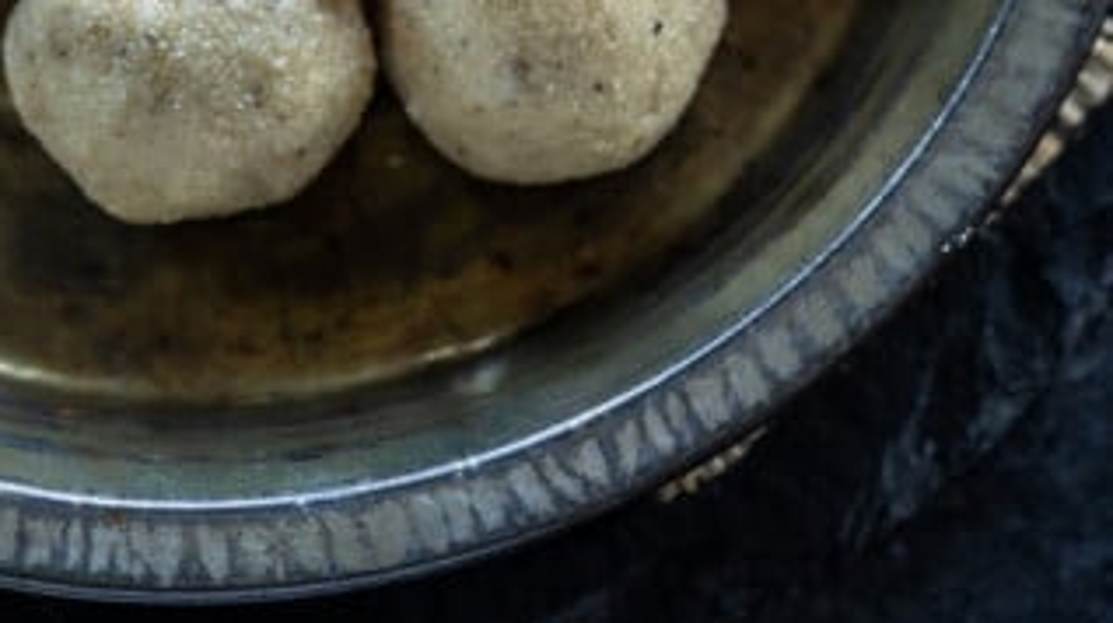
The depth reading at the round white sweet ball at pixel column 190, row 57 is 0.41 metres.
